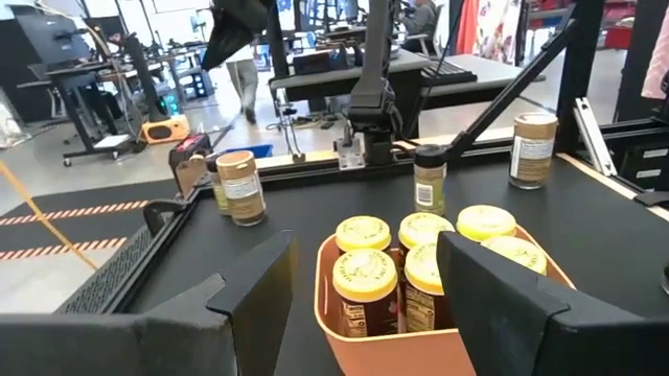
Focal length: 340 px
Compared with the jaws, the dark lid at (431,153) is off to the right.
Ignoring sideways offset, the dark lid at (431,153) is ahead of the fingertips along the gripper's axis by 0.37 m.
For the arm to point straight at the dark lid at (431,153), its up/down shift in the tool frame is 0.05 m down.
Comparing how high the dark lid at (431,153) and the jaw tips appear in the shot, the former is higher.
